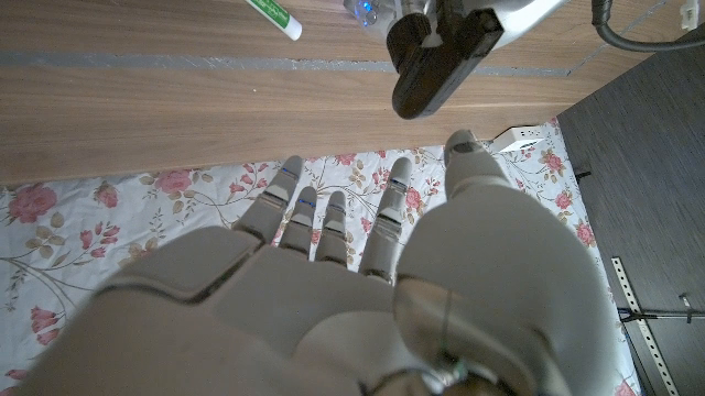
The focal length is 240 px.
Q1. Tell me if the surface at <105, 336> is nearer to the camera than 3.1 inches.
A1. Yes

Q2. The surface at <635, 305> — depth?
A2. 156.1 centimetres

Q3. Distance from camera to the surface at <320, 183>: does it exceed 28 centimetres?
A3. Yes

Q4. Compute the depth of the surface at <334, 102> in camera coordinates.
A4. 42.7 centimetres

